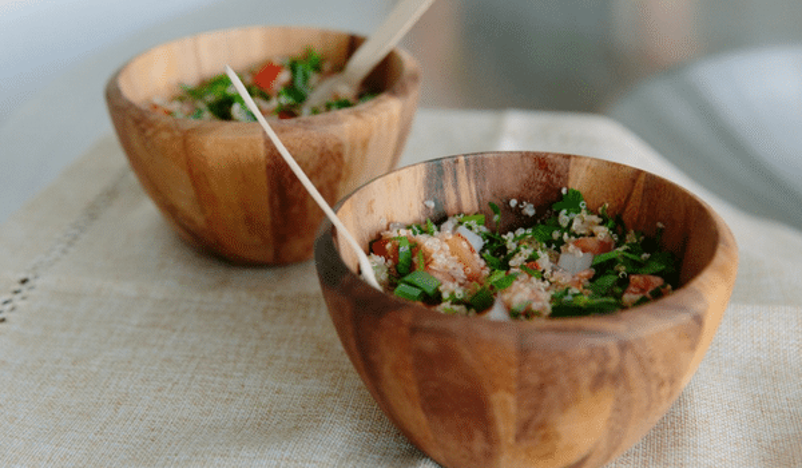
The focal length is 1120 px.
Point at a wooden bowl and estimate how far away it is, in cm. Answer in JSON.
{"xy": [242, 158], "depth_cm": 51.9}
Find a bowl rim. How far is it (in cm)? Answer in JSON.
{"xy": [595, 322], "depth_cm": 37.4}
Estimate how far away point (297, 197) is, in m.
0.540
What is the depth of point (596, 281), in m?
0.445
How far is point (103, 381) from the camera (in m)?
0.501
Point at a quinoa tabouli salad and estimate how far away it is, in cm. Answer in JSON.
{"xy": [524, 264], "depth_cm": 45.7}
